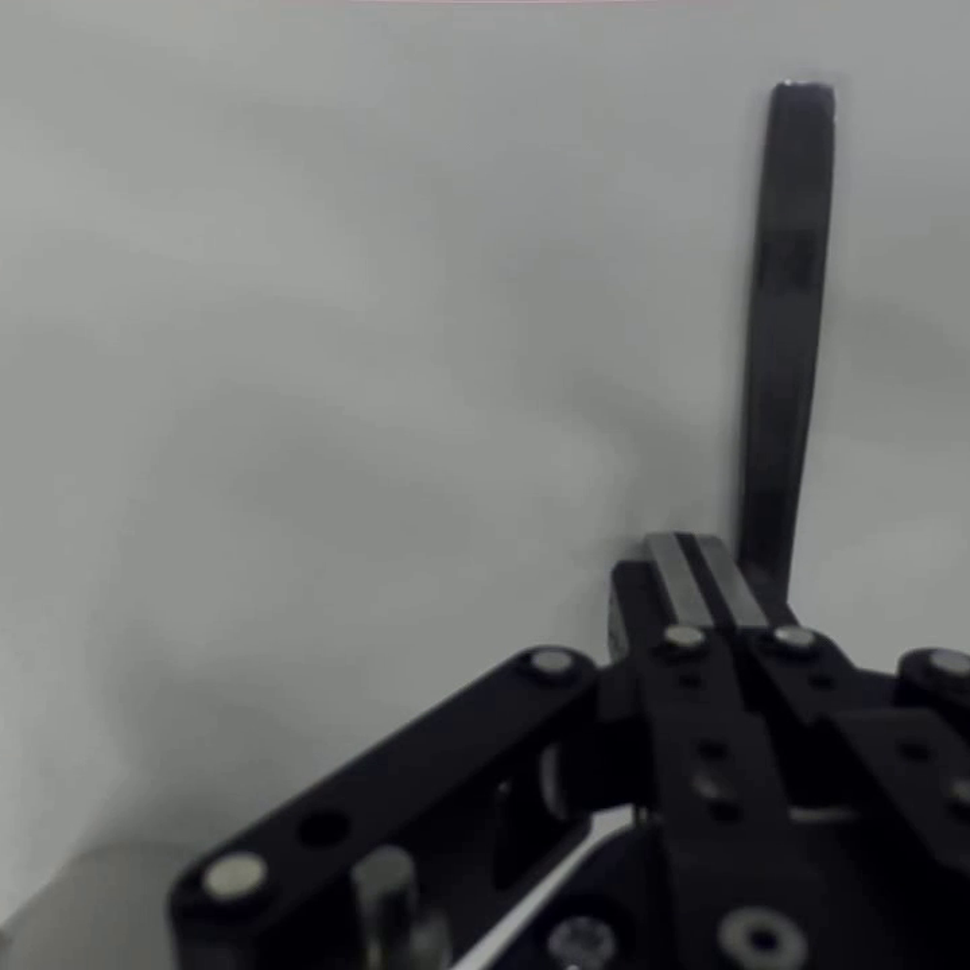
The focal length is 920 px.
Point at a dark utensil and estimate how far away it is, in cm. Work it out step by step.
Pixel: (787, 324)
Opposite edges: (745, 333), (818, 340)
Apparent span = √((818 - 745)² + (340 - 333)²) = 73 px
Physical span ≈ 1.2 cm
Depth = focal length · physical span / apparent span = 920 · 1.2 / 73 = 15.1 cm
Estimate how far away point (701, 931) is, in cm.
7.0
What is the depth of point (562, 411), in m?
0.163
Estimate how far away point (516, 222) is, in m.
0.155
